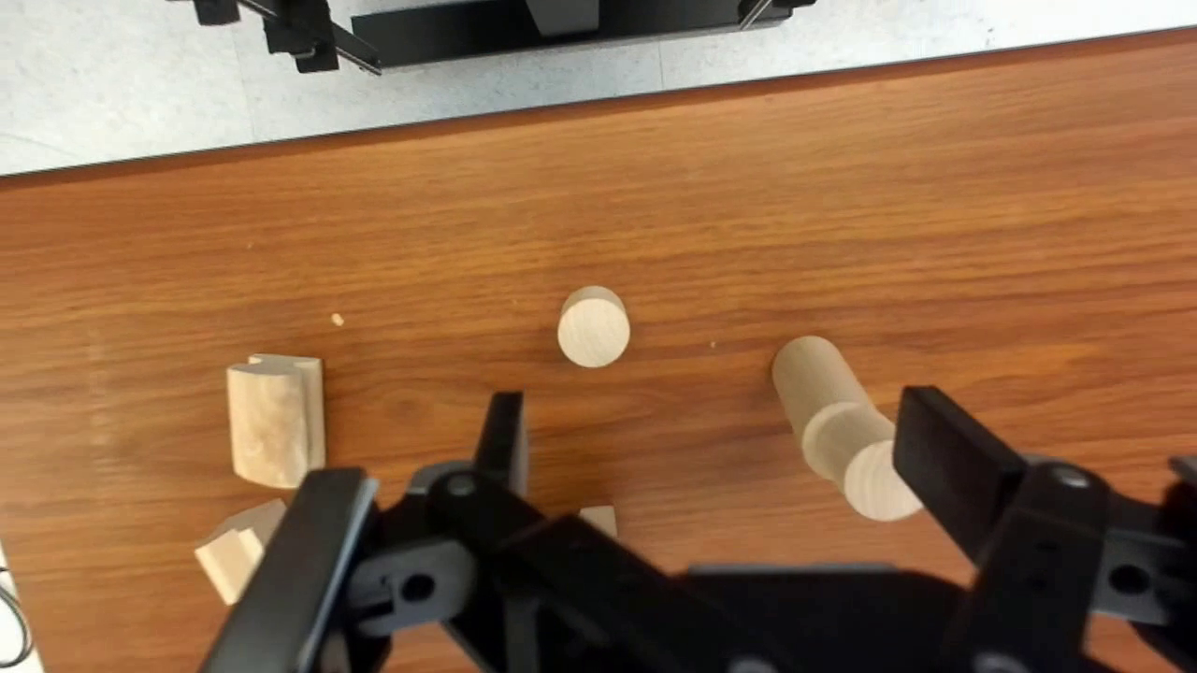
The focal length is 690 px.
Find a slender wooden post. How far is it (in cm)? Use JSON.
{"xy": [842, 429], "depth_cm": 24.0}
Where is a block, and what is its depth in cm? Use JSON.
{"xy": [595, 330], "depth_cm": 27.5}
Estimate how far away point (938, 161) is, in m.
0.289
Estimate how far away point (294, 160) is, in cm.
29.4
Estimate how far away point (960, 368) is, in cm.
31.0
